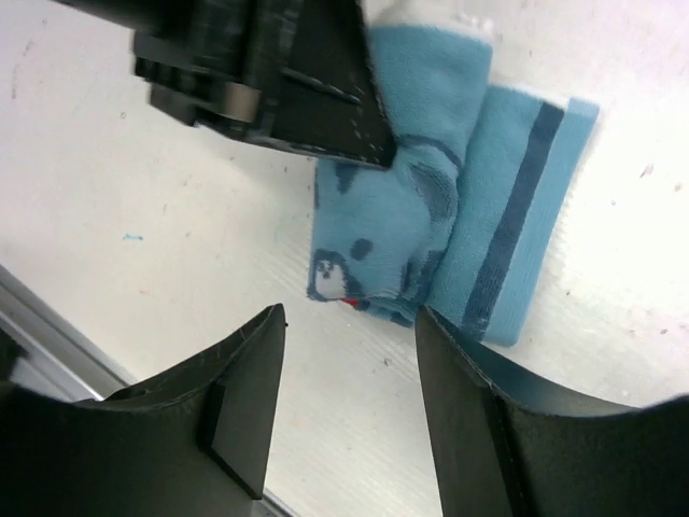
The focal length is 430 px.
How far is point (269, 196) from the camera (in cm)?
25.1
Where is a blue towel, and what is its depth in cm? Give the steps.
Position in the image: (446, 231)
Edge pixels: (393, 320), (490, 47)
Size in the image = √((490 - 393)² + (320 - 47)²) = 290 px
Real size ≈ 13.5 cm
Depth = focal length × real size / size in the image = 430 × 13.5 / 290 = 20.0 cm
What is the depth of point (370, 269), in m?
0.184
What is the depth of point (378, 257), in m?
0.183
